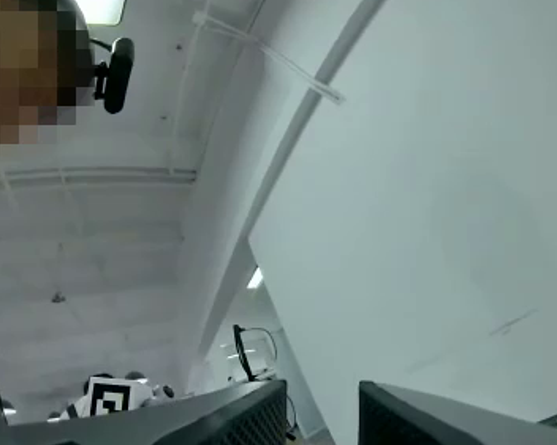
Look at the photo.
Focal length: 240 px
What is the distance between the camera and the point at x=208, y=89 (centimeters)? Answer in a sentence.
The z-distance from the camera to the point at x=208, y=89 is 191.7 centimeters.
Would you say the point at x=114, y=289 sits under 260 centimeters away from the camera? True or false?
False
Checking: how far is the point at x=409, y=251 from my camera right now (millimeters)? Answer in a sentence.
The camera sees the point at x=409, y=251 at a depth of 640 millimeters.
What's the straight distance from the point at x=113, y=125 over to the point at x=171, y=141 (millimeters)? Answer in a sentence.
Going straight from the point at x=113, y=125 to the point at x=171, y=141 covers 548 millimeters.
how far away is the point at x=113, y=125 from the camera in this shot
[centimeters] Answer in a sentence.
Looking through the camera, the point at x=113, y=125 is about 194.8 centimeters away.
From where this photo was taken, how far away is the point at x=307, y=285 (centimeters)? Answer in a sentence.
The depth of the point at x=307, y=285 is 105.6 centimeters.
